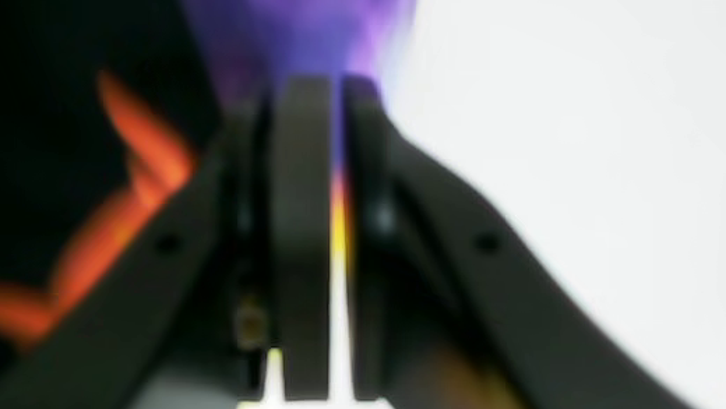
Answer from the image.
(1) Tell me if the surface at x=595, y=190 is nearer to the camera than 100 mm.
Solution: nope
(2) depth of the surface at x=534, y=196
Measure in millimetres.
Solution: 208
(3) What's the range from the camera to the surface at x=454, y=92? Measure in millimetres.
Solution: 214
(4) distance from camera to the surface at x=443, y=307? Measure in millimetres.
Solution: 80
(5) Estimate depth: the surface at x=310, y=293. Measure in millimetres.
Solution: 93
(6) Based on this photo, what's the distance between the surface at x=454, y=92 and the surface at x=423, y=369? Measure in millimetres.
Solution: 137
